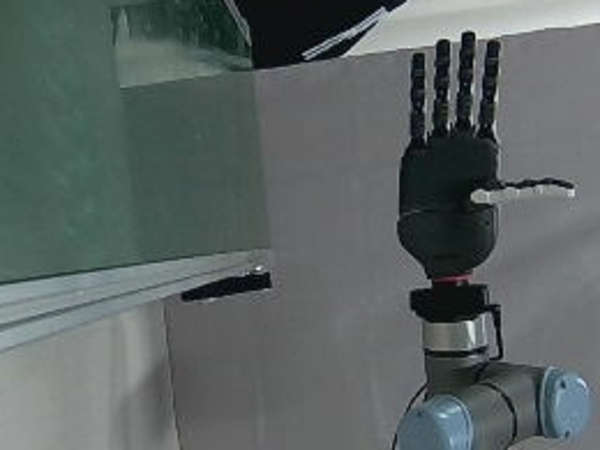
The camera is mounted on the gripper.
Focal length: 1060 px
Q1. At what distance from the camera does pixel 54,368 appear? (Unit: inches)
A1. 39.9 in

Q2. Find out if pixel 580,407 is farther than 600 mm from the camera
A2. yes

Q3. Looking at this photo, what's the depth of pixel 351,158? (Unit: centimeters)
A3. 159.5 cm

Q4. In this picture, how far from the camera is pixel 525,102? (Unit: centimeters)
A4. 159.4 cm

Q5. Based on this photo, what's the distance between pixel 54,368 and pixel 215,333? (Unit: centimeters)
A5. 60.7 cm

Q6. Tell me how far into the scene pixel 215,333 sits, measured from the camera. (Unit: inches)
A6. 63.4 in

